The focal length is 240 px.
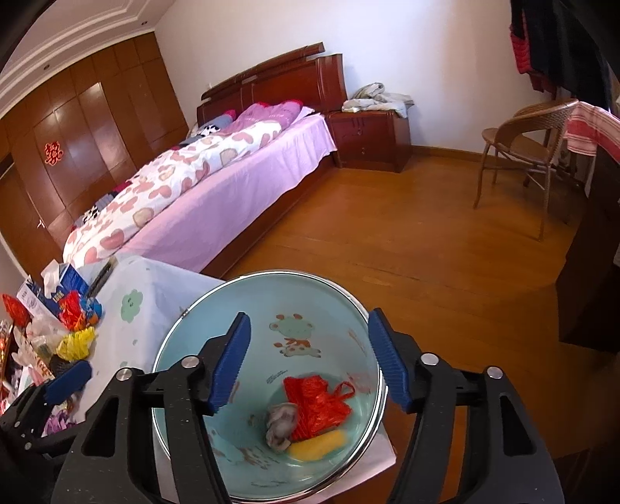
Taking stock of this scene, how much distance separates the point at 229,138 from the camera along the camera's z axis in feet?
3.915

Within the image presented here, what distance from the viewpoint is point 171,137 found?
2926 millimetres

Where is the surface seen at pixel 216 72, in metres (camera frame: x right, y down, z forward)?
(-1.106, -2.219, 2.135)

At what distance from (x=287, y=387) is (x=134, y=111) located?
3.838 m

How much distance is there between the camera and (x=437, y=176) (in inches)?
56.65

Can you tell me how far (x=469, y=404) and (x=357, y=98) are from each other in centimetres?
191.1

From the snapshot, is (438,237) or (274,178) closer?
(438,237)

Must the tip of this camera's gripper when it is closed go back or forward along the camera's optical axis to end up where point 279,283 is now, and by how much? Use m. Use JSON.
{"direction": "forward", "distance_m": 0.124}

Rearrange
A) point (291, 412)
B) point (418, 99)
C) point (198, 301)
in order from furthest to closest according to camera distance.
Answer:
point (418, 99) → point (291, 412) → point (198, 301)

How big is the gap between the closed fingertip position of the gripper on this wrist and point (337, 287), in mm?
85

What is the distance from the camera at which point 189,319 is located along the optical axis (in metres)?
0.234

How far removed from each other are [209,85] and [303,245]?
271.2 cm

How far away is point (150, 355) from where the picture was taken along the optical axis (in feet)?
0.622

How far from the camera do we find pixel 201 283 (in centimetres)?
39.4

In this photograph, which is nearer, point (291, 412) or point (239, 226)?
point (291, 412)

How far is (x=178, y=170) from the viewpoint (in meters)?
1.039

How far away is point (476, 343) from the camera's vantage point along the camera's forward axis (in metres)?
0.626

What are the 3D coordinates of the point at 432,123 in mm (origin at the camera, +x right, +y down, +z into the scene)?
(987, -1026, 1483)

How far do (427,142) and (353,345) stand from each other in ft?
6.433

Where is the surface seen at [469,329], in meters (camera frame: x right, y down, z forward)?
(0.574, 0.265, 0.670)

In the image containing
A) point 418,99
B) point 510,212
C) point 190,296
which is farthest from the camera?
point 418,99

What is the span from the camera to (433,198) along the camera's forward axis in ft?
4.136

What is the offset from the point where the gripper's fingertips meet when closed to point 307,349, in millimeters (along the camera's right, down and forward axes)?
(0, 102, 201)

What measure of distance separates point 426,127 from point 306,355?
1.923 m

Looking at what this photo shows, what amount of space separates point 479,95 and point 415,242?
4.313 ft

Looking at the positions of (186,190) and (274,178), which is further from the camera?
(274,178)

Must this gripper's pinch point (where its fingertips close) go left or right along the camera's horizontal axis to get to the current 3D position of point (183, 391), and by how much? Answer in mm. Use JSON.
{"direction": "left", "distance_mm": 42}
